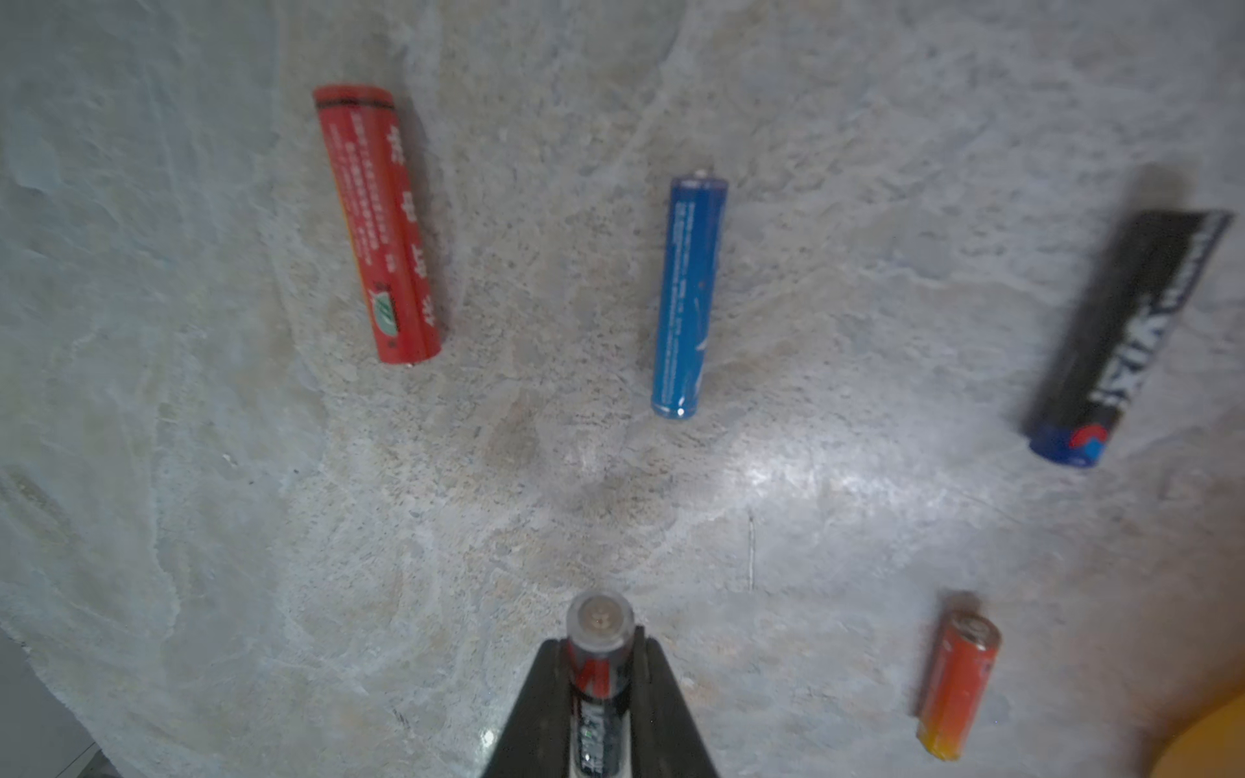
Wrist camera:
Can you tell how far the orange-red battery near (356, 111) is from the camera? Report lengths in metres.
0.077

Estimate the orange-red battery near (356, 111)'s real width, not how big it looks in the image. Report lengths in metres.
0.013

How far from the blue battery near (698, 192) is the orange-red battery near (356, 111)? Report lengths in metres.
0.061

